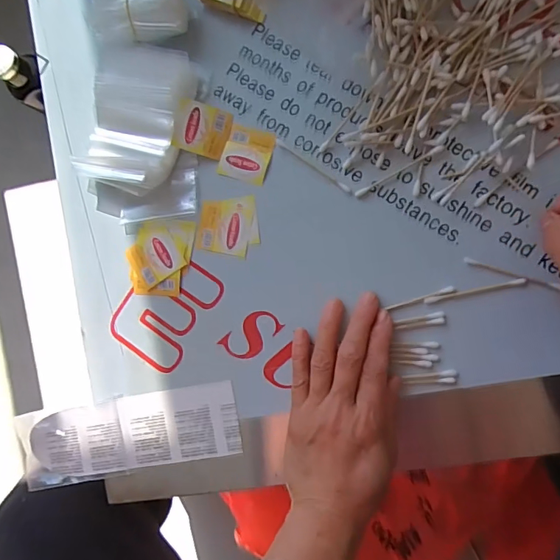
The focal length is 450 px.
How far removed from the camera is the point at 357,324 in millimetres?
335

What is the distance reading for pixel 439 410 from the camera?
73.6cm

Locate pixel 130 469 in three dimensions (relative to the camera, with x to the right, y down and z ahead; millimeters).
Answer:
(-126, 159, 382)

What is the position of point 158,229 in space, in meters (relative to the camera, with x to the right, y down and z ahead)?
(-0.102, -0.042, 0.380)

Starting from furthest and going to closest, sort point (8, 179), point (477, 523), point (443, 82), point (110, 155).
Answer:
point (8, 179) → point (477, 523) → point (110, 155) → point (443, 82)

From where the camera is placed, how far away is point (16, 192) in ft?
3.093

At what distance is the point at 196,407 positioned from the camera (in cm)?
37.5

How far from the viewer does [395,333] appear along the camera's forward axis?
1.133 ft

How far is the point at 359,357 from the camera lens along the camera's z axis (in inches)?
12.89

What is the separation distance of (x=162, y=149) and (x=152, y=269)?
97 mm

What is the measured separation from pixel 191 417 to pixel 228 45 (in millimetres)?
306

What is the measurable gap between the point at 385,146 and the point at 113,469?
1.129 ft

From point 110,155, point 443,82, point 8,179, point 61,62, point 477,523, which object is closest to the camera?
point 443,82

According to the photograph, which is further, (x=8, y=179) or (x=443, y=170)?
(x=8, y=179)

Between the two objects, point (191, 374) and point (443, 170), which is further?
point (191, 374)

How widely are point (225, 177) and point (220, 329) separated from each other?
0.123 metres

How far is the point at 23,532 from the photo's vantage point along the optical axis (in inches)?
15.98

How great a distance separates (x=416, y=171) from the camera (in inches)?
13.55

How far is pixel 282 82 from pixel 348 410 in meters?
0.257

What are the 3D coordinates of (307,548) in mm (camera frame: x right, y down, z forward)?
(18, 173, 293)

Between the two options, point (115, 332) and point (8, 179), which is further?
point (8, 179)

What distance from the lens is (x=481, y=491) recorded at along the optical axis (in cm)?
56.8

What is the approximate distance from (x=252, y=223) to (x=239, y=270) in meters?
0.039
